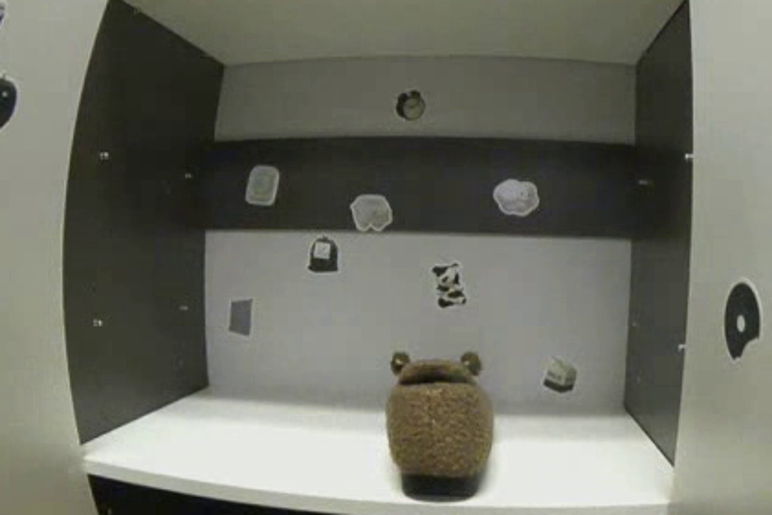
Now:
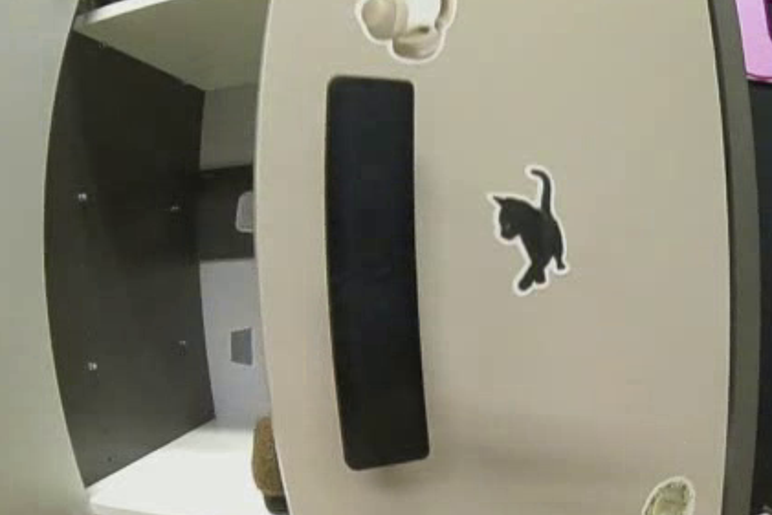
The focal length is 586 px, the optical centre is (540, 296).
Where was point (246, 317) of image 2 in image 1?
[250, 288]
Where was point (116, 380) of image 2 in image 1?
[116, 339]
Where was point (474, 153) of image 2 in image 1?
moved
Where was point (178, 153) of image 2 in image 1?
[195, 123]
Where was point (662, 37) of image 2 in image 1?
moved
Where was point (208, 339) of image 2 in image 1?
[207, 307]
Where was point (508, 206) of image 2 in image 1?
moved
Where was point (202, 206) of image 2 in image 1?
[213, 176]
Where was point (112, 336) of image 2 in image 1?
[119, 296]
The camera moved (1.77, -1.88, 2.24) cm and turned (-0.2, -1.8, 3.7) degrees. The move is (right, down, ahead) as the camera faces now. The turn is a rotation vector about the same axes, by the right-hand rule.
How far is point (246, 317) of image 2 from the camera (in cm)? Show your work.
Same point in image 1: (250, 288)
Lens distortion: too large to triangulate
Estimated depth ≈ 64.3 cm
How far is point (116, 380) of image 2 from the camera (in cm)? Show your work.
Same point in image 1: (116, 339)
Lens distortion: too large to triangulate
Estimated depth ≈ 45.0 cm
